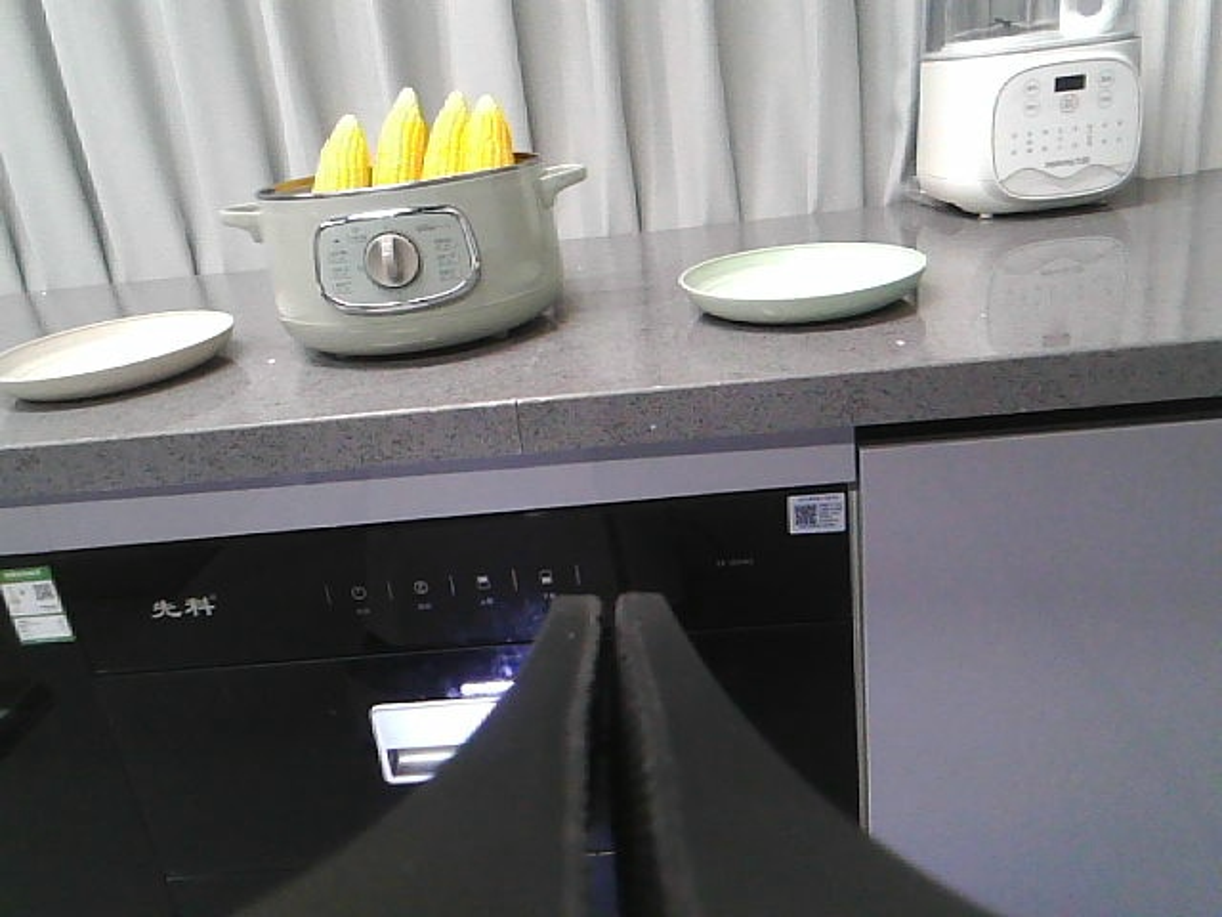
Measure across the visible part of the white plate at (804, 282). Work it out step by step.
Real size ≈ 19.2 cm
Opposite edges: (680, 282), (915, 282)
Size in pixels = 915 - 680 = 235 px
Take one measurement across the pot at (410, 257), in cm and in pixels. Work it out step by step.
Real size ≈ 12.2 cm
Opposite edges: (402, 184), (421, 347)
Size in pixels = sqrt((421 - 402)^2 + (347 - 184)^2) = 164 px
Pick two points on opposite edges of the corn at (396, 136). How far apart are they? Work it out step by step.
Real size ≈ 4.1 cm
Opposite edges: (381, 134), (426, 142)
Size in pixels = sqrt((426 - 381)^2 + (142 - 134)^2) = 46 px
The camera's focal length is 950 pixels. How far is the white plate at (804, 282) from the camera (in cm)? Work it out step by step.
Depth = focal length * real size / size in pixels = 950 * 19.2 / 235 = 77.6 cm
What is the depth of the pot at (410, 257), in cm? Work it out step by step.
Depth = focal length * real size / size in pixels = 950 * 12.2 / 164 = 70.7 cm
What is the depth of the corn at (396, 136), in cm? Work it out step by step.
Depth = focal length * real size / size in pixels = 950 * 4.1 / 46 = 84.7 cm
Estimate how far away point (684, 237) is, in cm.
114.7
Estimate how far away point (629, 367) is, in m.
0.675
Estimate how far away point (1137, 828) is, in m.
0.750
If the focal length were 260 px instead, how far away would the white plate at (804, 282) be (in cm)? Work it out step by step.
Depth = focal length * real size / size in pixels = 260 * 19.2 / 235 = 21.2 cm
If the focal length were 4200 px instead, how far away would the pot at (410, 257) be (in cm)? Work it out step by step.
Depth = focal length * real size / size in pixels = 4200 * 12.2 / 164 = 312.4 cm
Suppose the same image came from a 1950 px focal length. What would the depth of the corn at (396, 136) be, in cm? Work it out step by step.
Depth = focal length * real size / size in pixels = 1950 * 4.1 / 46 = 173.8 cm
